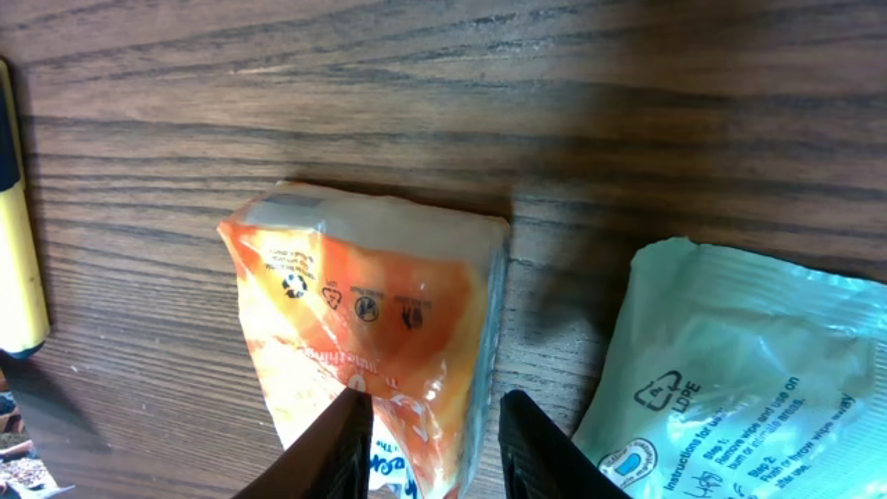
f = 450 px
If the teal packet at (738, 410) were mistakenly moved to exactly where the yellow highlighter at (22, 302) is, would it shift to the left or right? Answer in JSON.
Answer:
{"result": "left"}
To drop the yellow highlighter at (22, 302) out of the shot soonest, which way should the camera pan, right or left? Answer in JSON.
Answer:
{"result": "right"}
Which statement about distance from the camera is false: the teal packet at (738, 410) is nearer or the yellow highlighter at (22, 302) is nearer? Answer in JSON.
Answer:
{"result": "the yellow highlighter is nearer"}
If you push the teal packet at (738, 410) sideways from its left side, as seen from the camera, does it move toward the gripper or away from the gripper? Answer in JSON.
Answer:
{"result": "away from the gripper"}
